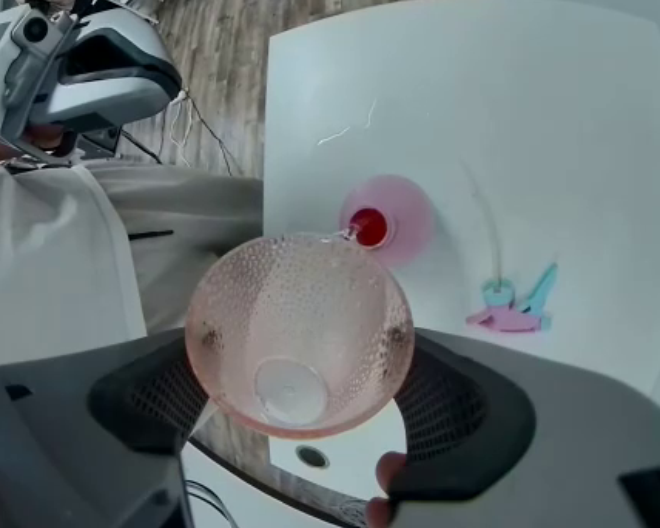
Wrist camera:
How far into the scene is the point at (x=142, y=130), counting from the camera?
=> About 155.9 cm
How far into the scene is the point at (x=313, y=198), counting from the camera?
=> About 29.3 cm
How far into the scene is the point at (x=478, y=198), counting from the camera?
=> About 22.6 cm
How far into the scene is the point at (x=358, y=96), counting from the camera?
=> About 24.1 cm
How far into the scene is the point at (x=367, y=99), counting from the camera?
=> About 23.9 cm
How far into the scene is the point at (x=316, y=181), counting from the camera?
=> About 28.6 cm
